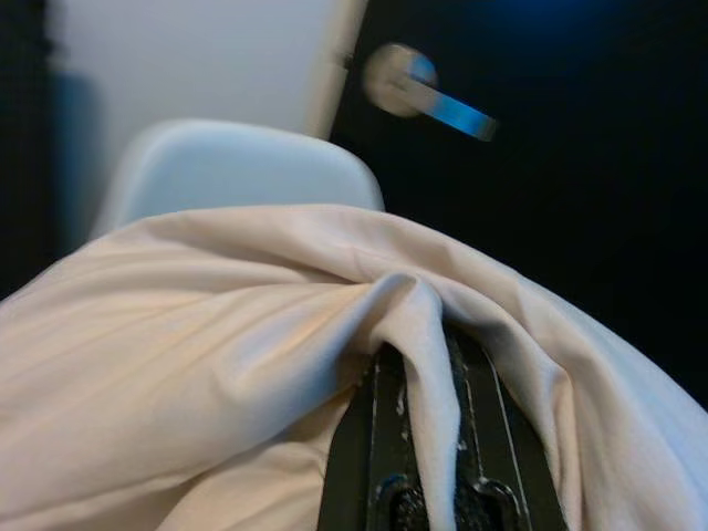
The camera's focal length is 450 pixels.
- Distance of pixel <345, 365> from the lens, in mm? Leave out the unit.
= 84
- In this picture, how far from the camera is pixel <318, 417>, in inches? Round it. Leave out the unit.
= 3
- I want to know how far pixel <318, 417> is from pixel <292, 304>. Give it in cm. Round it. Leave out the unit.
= 3
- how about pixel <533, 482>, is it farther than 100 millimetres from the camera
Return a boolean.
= False
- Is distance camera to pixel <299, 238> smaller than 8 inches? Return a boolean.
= True
